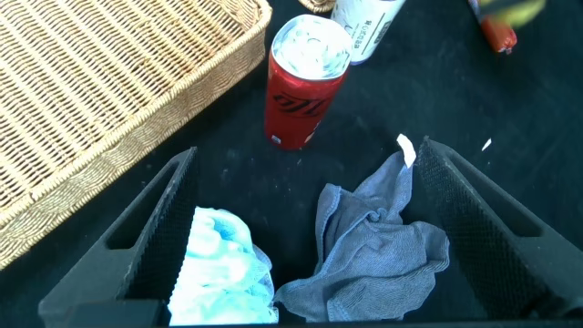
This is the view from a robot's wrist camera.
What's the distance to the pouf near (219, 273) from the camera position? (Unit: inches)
7.9 in
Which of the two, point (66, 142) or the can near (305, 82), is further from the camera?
point (66, 142)
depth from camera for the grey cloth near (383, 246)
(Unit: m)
0.264 m
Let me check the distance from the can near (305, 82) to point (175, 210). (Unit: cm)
13.0 cm
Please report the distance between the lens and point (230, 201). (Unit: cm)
30.4 cm
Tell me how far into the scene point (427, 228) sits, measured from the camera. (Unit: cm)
28.9 cm
